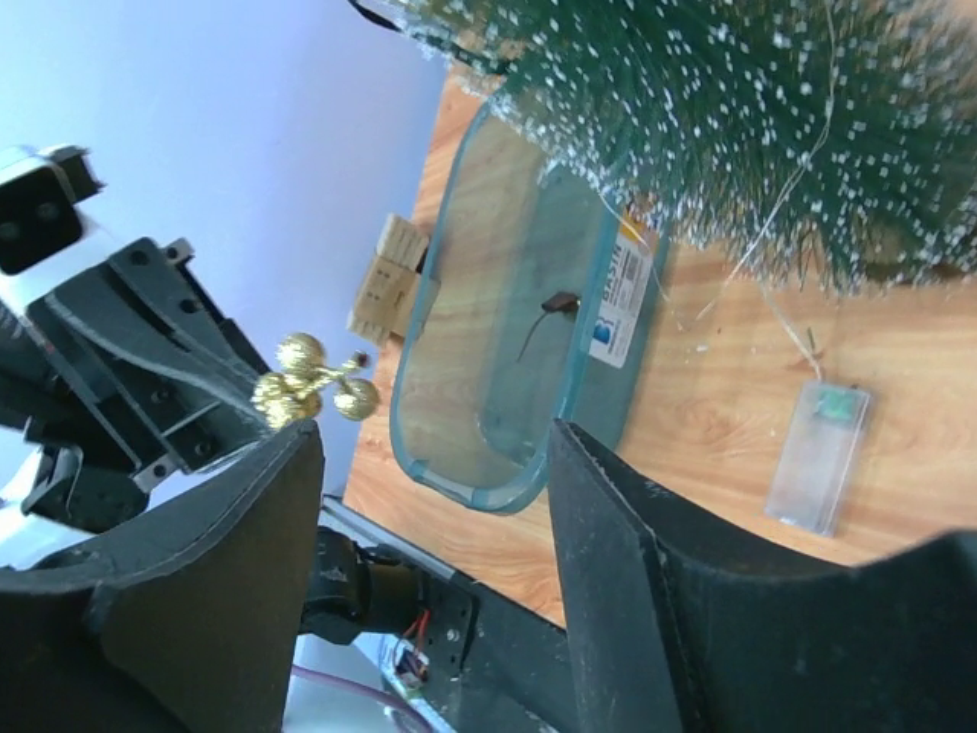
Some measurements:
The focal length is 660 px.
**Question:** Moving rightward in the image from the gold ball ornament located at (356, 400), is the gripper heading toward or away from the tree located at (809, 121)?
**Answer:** toward

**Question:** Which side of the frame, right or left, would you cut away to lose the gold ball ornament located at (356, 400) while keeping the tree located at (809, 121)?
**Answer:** left

